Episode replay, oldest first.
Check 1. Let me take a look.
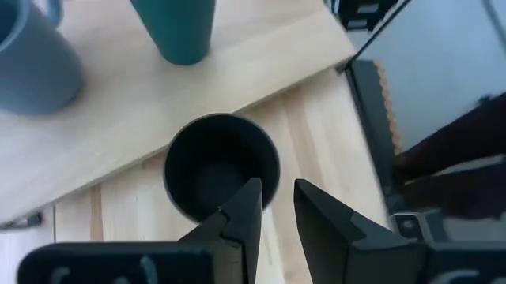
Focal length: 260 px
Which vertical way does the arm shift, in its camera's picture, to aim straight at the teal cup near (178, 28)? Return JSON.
{"value": "up"}
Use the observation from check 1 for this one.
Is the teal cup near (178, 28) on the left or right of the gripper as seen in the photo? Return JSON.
{"value": "left"}
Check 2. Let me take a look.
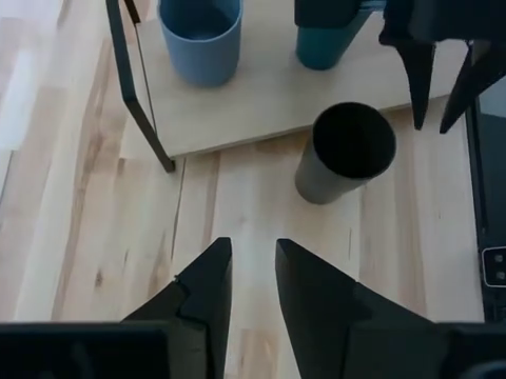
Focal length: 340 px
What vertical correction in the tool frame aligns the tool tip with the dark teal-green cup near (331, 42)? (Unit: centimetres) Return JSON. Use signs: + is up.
{"up_cm": 8.3}
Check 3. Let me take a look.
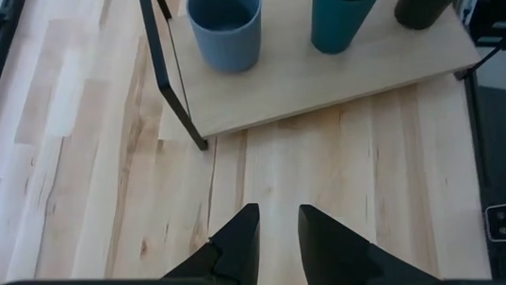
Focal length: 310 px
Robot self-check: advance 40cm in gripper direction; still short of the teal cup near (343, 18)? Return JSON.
{"value": false}
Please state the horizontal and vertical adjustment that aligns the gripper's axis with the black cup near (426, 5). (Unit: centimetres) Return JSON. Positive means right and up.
{"right_cm": 21.6, "up_cm": 11.5}
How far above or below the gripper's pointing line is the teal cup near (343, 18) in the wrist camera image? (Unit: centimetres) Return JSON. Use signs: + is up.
{"up_cm": 9.3}
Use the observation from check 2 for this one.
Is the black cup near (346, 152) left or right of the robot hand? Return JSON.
{"value": "right"}
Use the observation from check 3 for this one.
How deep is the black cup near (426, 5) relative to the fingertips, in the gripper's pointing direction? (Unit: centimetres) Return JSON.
{"value_cm": 34.3}
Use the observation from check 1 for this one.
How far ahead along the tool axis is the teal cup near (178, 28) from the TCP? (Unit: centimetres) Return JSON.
{"value_cm": 13.7}
